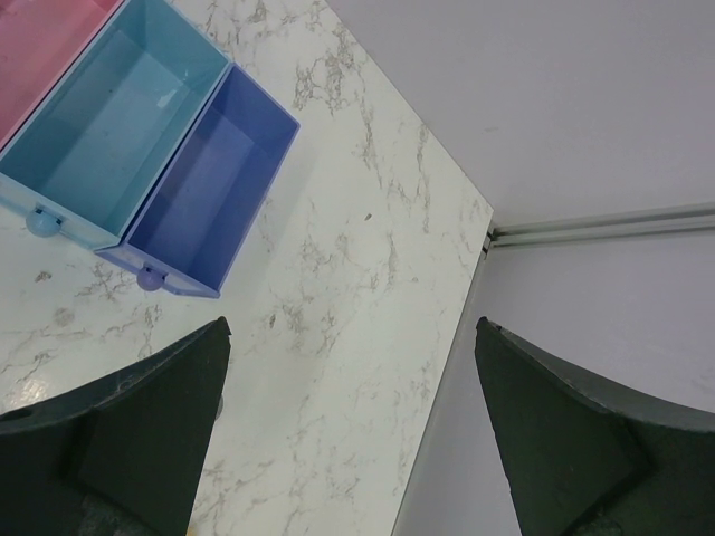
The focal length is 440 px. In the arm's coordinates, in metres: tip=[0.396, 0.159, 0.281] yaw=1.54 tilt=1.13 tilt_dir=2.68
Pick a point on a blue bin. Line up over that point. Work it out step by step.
Blue bin: at (80, 168)
Spot straight below the gripper: (131, 321)
Gap right in the picture ≈ -0.043 m
Gap up in the picture ≈ 0.115 m
Picture right, in the arm's axes = (cos(yaw), sin(yaw)) = (cos(1.54), sin(1.54)) = (0.031, 1.000)
Picture up, in the arm's axes = (-sin(yaw), cos(yaw)) = (-1.000, 0.031)
Move = gap right × picture right + gap up × picture up = -0.043 × (0.031, 1.000) + 0.115 × (-1.000, 0.031) = (-0.116, -0.039) m
Goal = tip + move = (0.396, 0.159) + (-0.116, -0.039) = (0.280, 0.120) m
Length of the move = √((-0.116)² + (-0.039)²) = 0.122 m
Lined up before the move (within 0.02 m)? 0.122 ≥ 0.02, so no
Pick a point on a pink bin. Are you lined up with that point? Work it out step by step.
Pink bin: at (46, 34)
Spot straight below the gripper: (131, 321)
Gap right in the picture ≈ -0.069 m
Gap up in the picture ≈ 0.207 m
Picture right, in the arm's axes = (cos(yaw), sin(yaw)) = (cos(1.54), sin(1.54)) = (0.031, 1.000)
Picture up, in the arm's axes = (-sin(yaw), cos(yaw)) = (-1.000, 0.031)
Move = gap right × picture right + gap up × picture up = -0.069 × (0.031, 1.000) + 0.207 × (-1.000, 0.031) = (-0.209, -0.063) m
Goal = tip + move = (0.396, 0.159) + (-0.209, -0.063) = (0.187, 0.096) m
Length of the move = √((-0.209)² + (-0.063)²) = 0.218 m
Lined up (within 0.02 m)? 0.218 ≥ 0.02, so no
